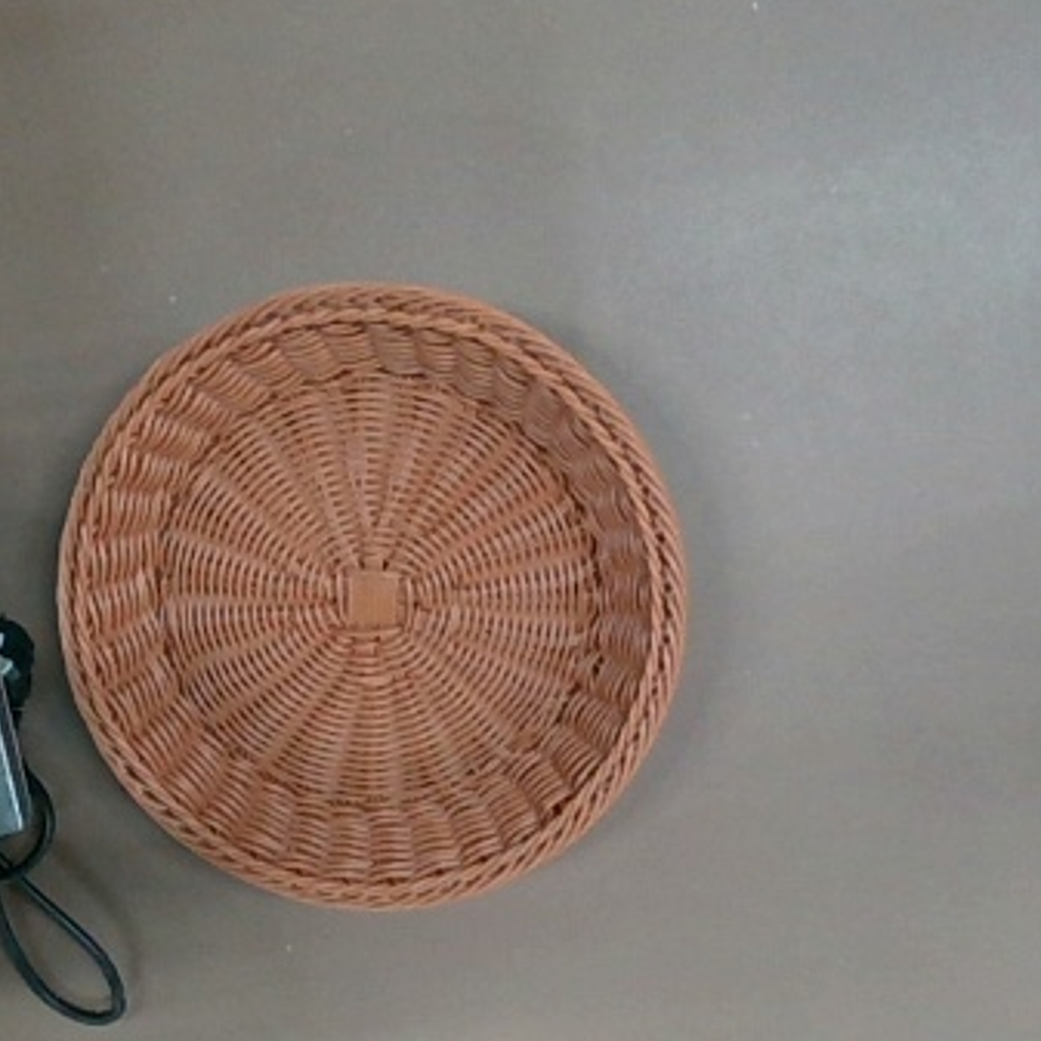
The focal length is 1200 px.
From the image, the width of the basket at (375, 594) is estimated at 28.9 cm.
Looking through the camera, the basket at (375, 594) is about 59.1 cm away.
